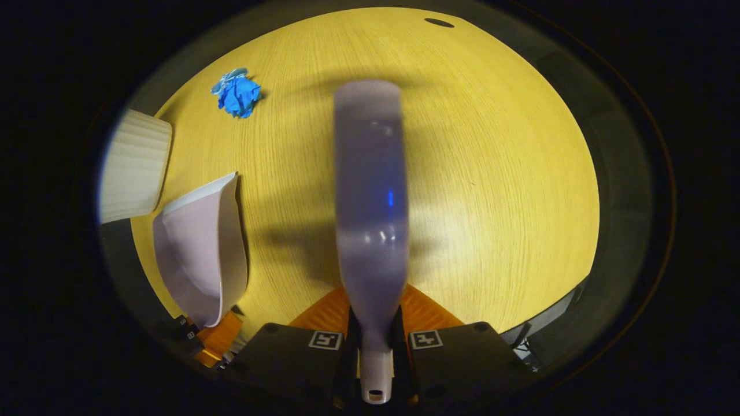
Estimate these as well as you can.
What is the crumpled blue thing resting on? It is resting on the yellow wood-grain table.
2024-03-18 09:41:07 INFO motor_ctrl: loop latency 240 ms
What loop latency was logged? The logged loop latency was 240 ms.
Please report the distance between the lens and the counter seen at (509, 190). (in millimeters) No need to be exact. 132 millimeters
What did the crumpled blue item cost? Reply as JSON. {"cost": null, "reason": "can't tell from the photo"}
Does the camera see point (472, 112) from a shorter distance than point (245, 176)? yes
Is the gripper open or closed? The gripper is closed around the handle of a pale purple object.
